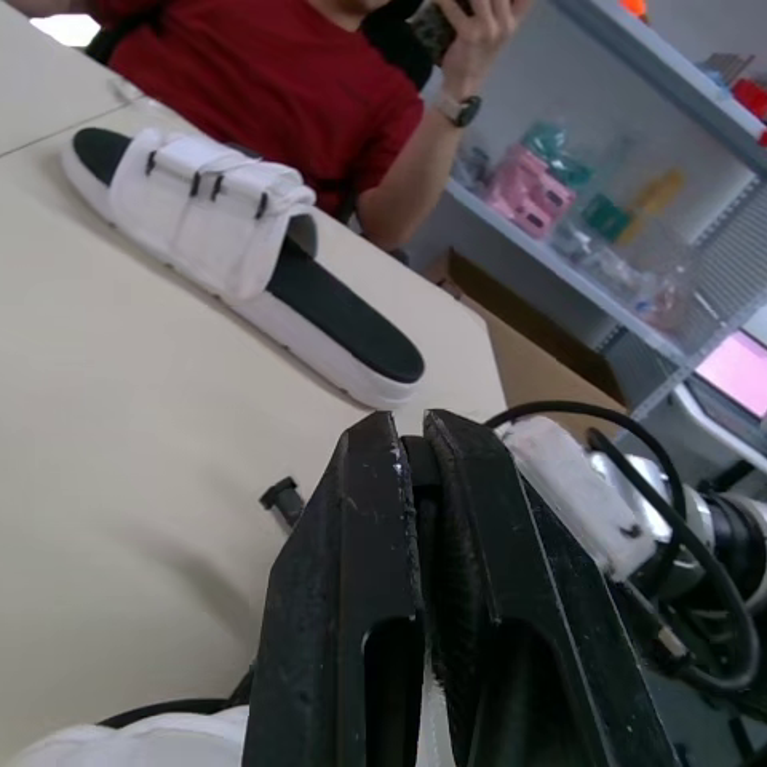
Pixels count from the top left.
From the image, the width of the white woven strap at (214, 208) is estimated at 0.101m.
